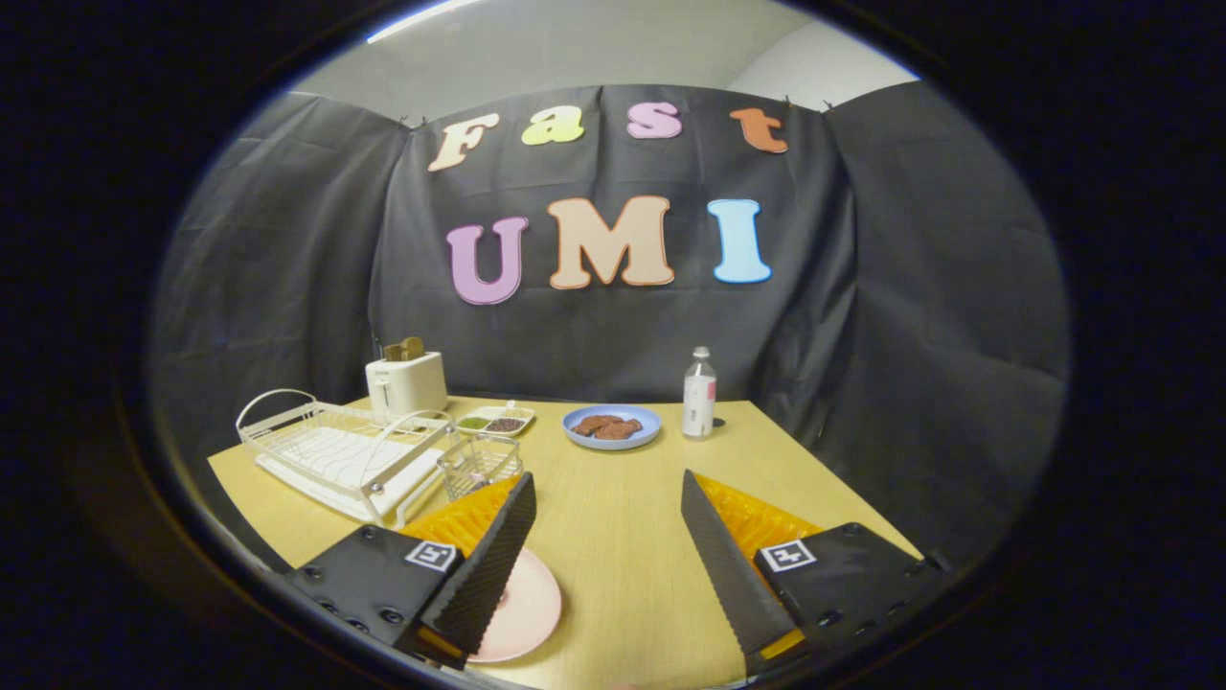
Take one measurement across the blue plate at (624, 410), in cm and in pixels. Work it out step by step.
Real span ≈ 19.4 cm
Edges: (564, 427), (660, 427)
Span in the image = 660 - 564 = 96 px
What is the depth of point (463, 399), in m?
0.798
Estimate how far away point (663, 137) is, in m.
0.764
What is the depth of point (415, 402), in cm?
55.0
